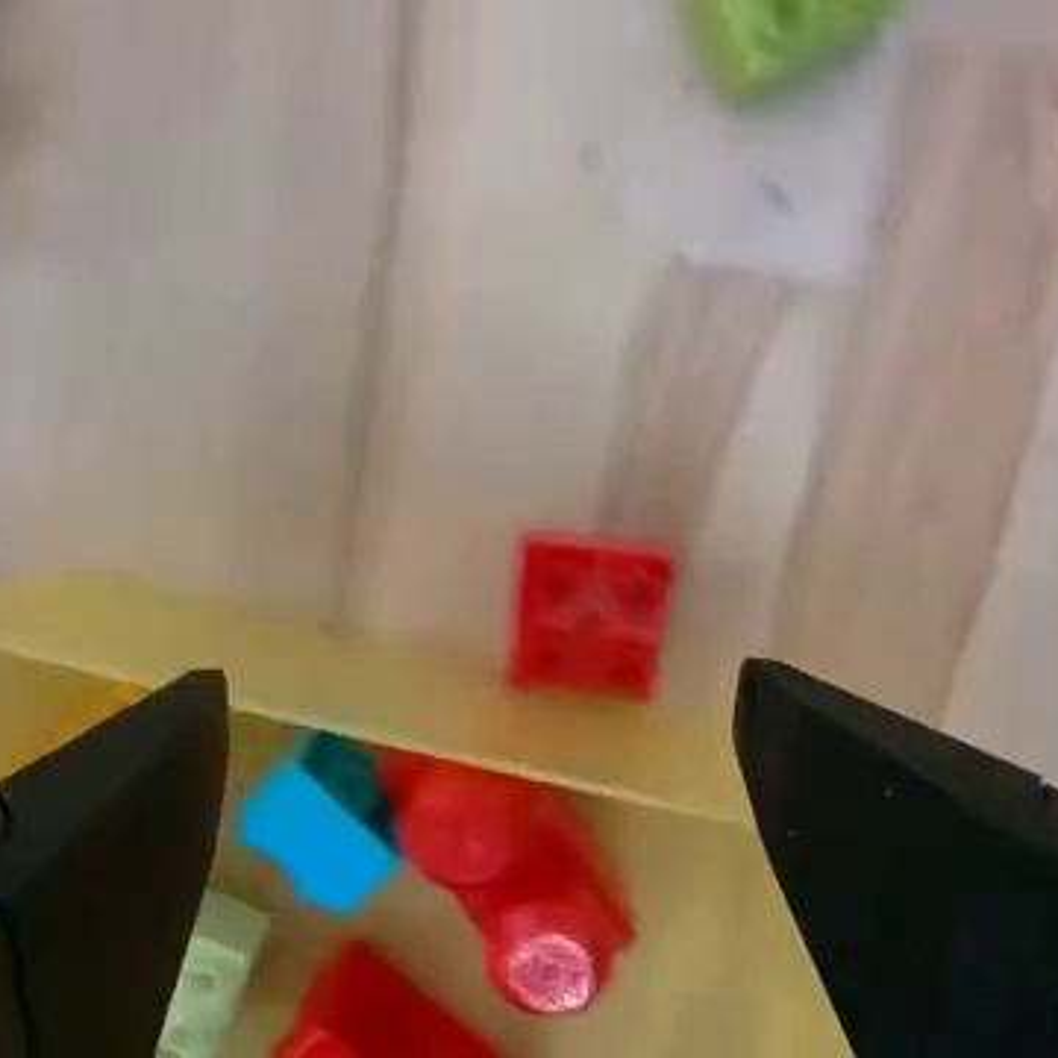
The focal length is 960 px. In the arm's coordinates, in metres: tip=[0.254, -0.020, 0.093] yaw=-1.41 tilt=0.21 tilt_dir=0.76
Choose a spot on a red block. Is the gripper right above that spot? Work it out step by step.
Red block: at (592, 615)
Going straight down, the gripper lands at: (500, 538)
Error right in the image ≈ 0.021 m
Error up in the image ≈ -0.015 m
Image right, in the arm's axes = (cos(yaw), sin(yaw)) = (cos(-1.41), sin(-1.41)) = (0.160, -0.987)
Image up, in the arm's axes = (-sin(yaw), cos(yaw)) = (0.987, 0.160)
Move = error right · image right + error up · image up = 0.021 · (0.160, -0.987) + (-0.015) · (0.987, 0.160) = (-0.011, -0.023) m
Goal = tip + move = (0.254, -0.020) + (-0.011, -0.023) = (0.243, -0.043) m
Distance to move = √((-0.011)² + (-0.023)²) = 0.025 m
Lined up (within 0.02 m)? 0.025 ≥ 0.02, so no
